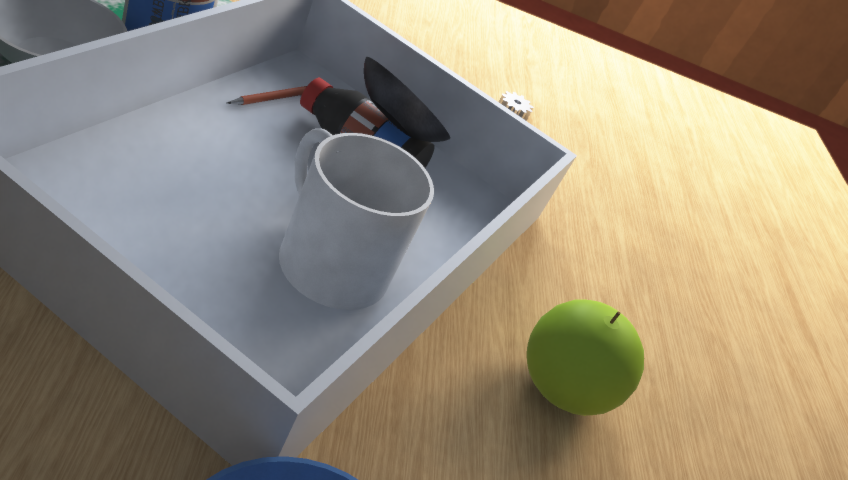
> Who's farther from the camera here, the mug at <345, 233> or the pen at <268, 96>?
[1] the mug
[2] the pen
[2]
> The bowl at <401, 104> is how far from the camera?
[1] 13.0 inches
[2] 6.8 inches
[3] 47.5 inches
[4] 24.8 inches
[4]
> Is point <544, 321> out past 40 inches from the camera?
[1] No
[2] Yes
[1]
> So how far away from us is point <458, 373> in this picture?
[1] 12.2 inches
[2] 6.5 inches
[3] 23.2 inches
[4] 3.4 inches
[3]
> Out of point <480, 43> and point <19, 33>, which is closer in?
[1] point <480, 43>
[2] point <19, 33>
[2]
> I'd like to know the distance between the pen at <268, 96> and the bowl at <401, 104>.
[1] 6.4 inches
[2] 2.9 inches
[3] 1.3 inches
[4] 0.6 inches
[1]
